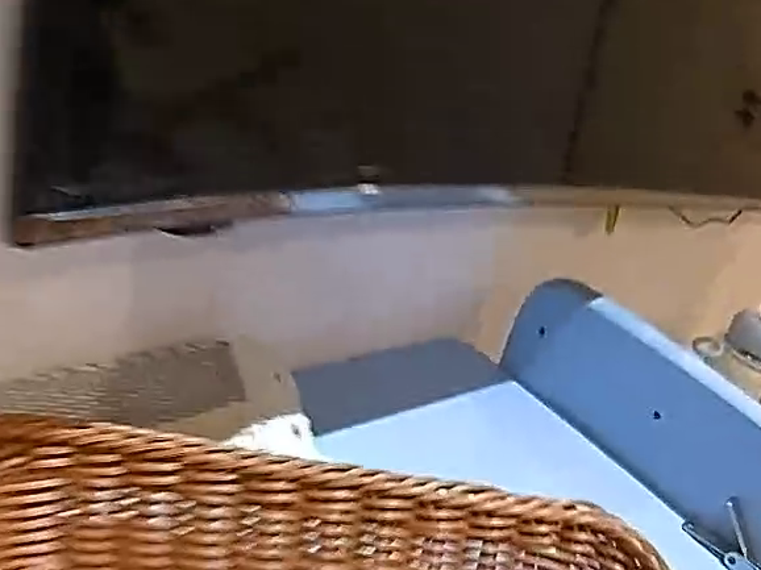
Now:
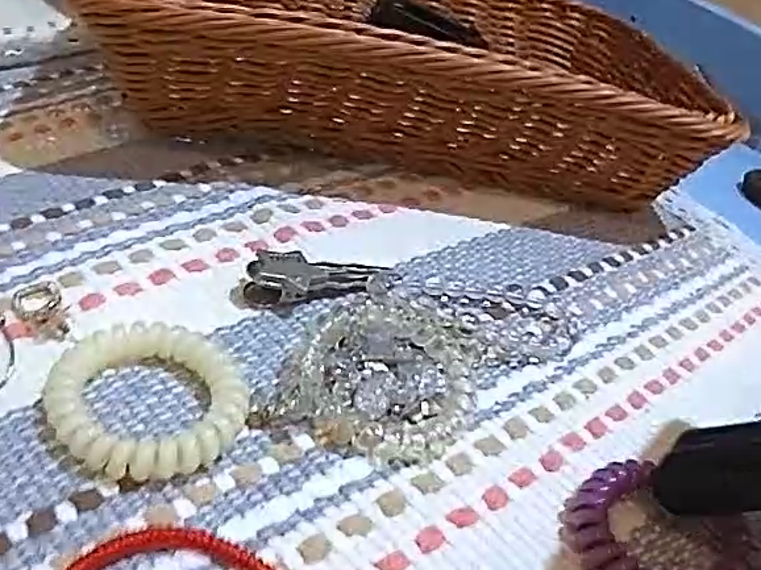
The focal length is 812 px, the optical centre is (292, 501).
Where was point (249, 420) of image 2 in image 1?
out of view
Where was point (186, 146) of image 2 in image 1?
out of view
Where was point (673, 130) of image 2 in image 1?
out of view
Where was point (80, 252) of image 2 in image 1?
out of view
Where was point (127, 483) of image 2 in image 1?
out of view
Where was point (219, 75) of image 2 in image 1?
out of view
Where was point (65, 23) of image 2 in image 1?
out of view
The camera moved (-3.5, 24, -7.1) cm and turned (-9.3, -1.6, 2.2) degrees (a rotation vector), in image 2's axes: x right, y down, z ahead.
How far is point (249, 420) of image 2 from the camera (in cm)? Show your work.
In image 1: out of view, so can't triangulate
Depth ~ 21.4 cm
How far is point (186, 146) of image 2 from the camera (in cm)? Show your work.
In image 1: out of view, so can't triangulate
Depth ~ 30.9 cm
